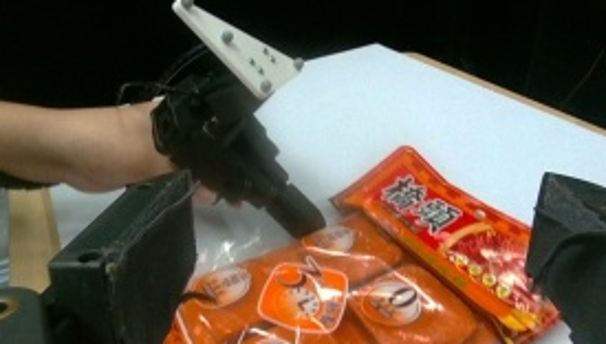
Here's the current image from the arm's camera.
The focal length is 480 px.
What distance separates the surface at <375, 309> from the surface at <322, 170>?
7.5 inches.
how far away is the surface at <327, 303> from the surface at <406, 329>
2.0 inches.
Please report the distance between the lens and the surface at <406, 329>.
10.7 inches.
